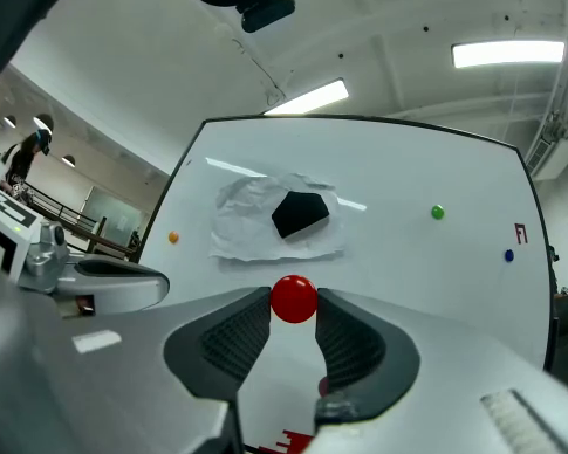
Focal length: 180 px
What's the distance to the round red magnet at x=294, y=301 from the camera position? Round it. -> 11 cm
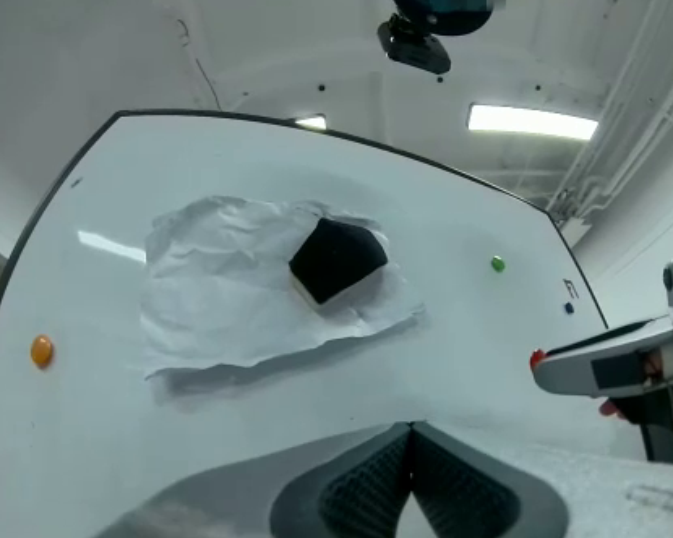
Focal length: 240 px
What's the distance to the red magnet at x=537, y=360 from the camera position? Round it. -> 13 cm
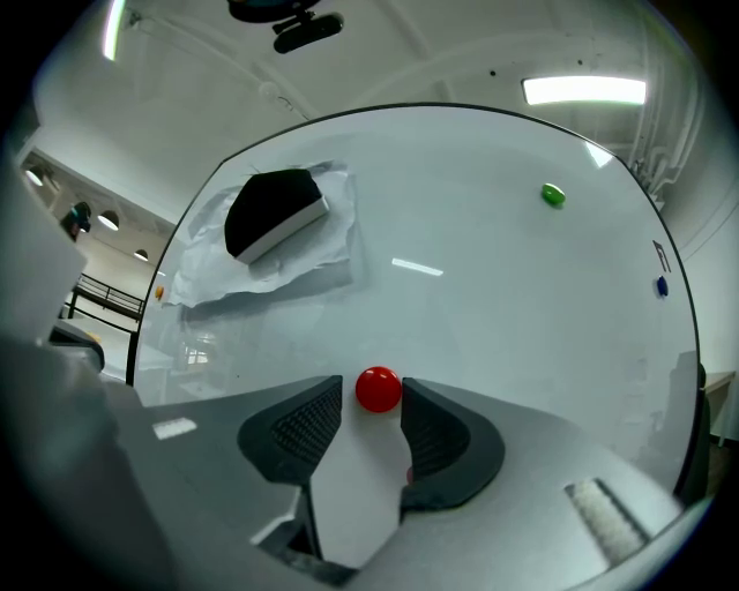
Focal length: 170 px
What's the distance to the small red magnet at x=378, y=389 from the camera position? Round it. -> 11 cm
